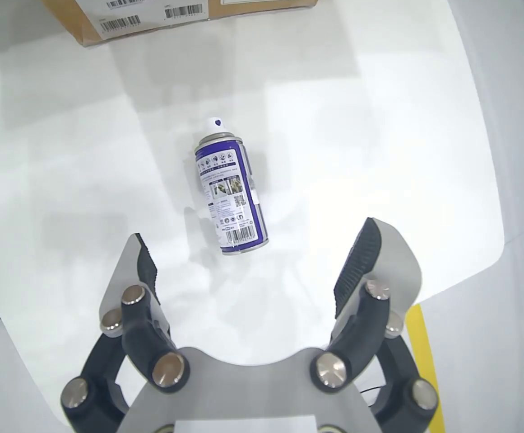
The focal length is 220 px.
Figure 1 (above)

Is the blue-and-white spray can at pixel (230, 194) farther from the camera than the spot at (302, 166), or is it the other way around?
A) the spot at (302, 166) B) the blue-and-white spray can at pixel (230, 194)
A
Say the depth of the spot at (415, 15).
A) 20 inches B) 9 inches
B
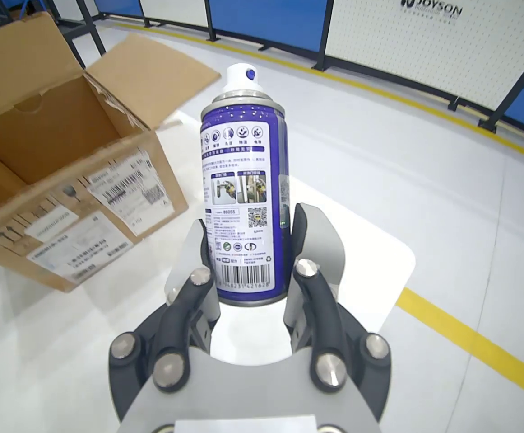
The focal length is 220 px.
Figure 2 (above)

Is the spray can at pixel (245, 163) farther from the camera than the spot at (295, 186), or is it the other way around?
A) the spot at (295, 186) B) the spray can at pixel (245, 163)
A
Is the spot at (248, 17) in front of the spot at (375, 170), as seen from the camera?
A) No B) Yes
A
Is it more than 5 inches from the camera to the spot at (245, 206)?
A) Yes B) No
B
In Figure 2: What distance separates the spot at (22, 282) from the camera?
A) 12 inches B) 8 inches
A
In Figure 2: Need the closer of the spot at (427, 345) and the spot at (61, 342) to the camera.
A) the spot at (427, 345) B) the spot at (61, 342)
B
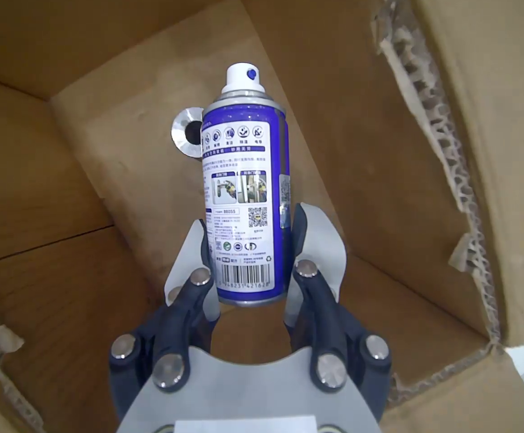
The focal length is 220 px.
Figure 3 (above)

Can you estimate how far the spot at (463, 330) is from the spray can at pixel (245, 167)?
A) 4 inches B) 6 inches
B
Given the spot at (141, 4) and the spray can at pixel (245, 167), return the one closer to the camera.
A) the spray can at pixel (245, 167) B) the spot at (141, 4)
A
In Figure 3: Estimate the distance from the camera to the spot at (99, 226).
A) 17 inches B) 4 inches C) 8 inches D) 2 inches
C
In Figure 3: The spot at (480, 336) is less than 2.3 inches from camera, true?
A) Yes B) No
B
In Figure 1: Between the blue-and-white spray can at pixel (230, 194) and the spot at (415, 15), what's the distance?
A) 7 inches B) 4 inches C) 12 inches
C
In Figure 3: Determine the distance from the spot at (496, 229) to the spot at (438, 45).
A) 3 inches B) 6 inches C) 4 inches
A
